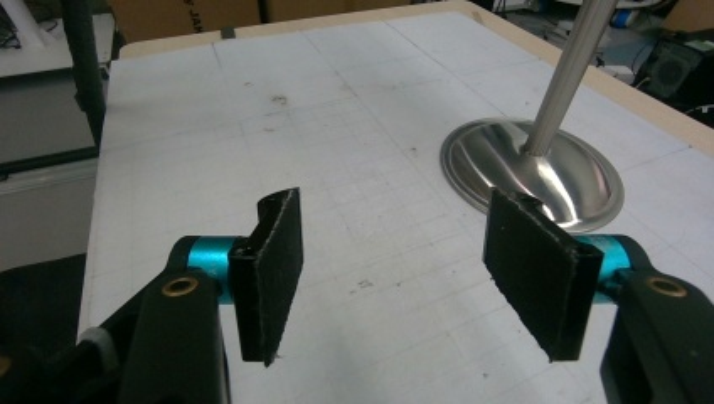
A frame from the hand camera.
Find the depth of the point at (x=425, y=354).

Roughly 20.0 cm.

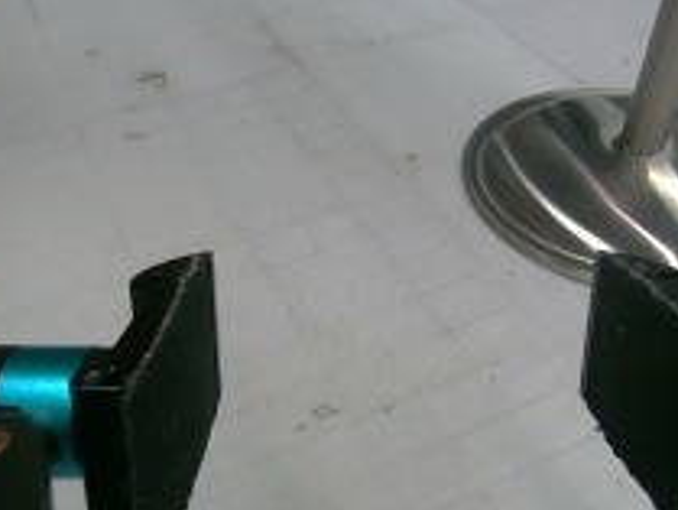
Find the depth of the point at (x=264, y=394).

Roughly 23.6 cm.

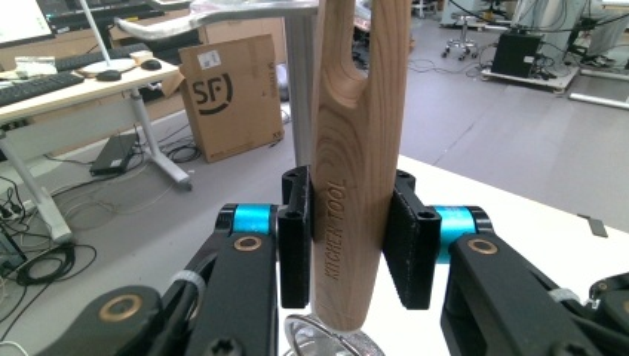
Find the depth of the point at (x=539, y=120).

Roughly 229.5 cm.

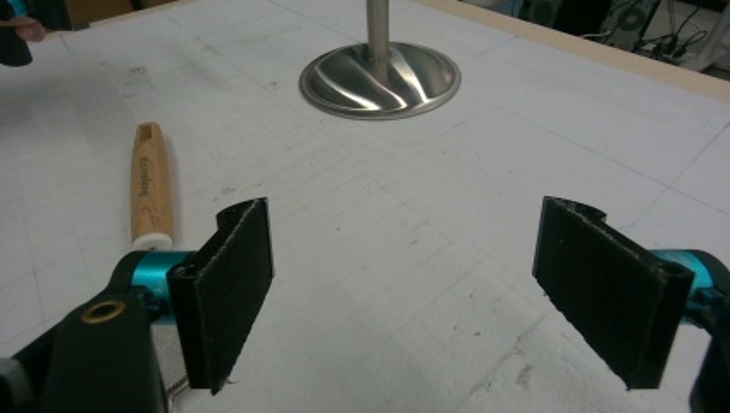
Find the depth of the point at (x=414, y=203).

Roughly 23.1 cm.

